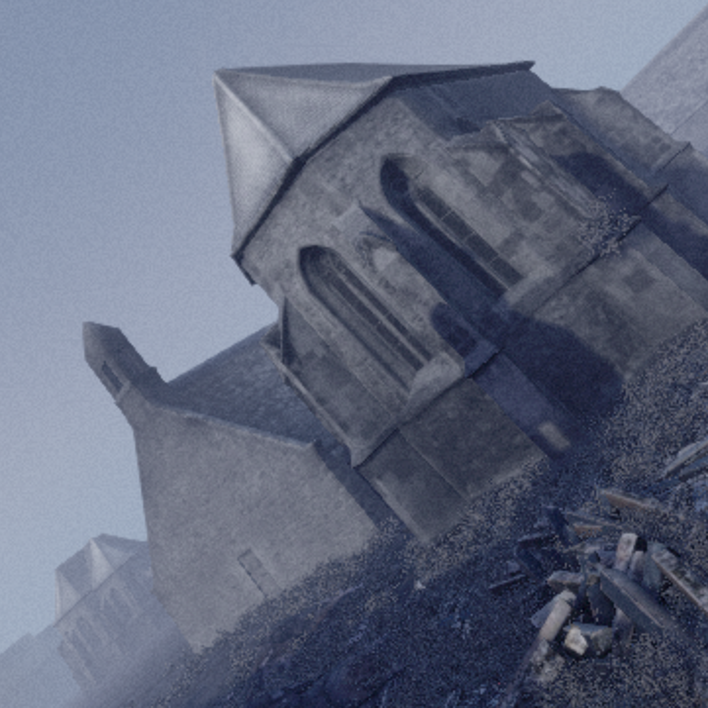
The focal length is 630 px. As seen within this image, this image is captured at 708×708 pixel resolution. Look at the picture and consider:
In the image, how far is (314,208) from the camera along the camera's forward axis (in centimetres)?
1292

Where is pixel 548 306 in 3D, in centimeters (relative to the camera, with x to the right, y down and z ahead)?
(353, -99, 1253)

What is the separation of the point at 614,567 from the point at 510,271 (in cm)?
730

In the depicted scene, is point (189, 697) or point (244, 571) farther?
point (244, 571)

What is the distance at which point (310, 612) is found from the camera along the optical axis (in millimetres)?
15580

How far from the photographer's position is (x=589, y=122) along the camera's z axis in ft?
67.1

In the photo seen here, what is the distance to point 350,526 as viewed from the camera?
20130 millimetres

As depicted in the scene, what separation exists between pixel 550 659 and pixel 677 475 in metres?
3.25

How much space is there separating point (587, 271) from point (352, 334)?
469 cm

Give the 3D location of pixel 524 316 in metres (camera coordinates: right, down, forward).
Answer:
(3.09, -0.80, 12.47)

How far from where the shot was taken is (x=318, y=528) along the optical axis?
831 inches

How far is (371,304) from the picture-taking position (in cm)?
1368

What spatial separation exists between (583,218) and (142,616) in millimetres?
68710

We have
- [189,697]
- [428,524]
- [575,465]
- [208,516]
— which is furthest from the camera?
[208,516]

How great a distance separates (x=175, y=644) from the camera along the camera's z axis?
40.4m

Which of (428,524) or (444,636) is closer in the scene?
(444,636)

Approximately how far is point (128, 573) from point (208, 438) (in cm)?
5557

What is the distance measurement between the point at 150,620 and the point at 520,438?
2596 inches

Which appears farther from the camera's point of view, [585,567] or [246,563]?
[246,563]

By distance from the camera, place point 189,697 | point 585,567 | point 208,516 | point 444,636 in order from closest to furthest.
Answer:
point 585,567, point 444,636, point 189,697, point 208,516

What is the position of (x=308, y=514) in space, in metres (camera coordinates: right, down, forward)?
(-1.62, 5.00, 21.12)

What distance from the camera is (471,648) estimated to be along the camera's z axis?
7958mm

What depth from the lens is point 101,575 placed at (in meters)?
69.5
